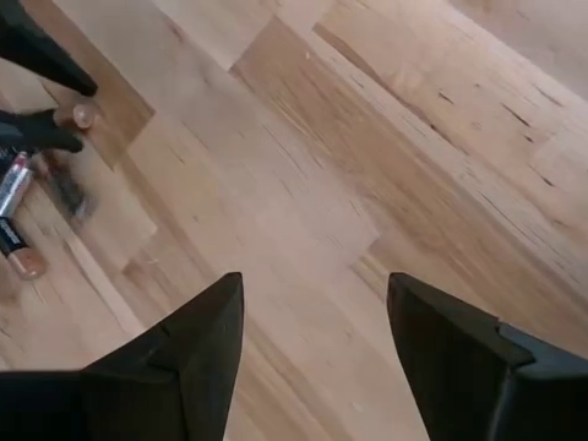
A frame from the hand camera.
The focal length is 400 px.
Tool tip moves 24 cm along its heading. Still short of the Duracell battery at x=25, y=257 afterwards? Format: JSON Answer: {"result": false}
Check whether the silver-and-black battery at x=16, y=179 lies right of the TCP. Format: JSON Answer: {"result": false}
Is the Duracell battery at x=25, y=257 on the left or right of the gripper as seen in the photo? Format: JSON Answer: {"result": "left"}
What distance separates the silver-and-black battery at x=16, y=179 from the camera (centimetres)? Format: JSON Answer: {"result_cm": 24.9}
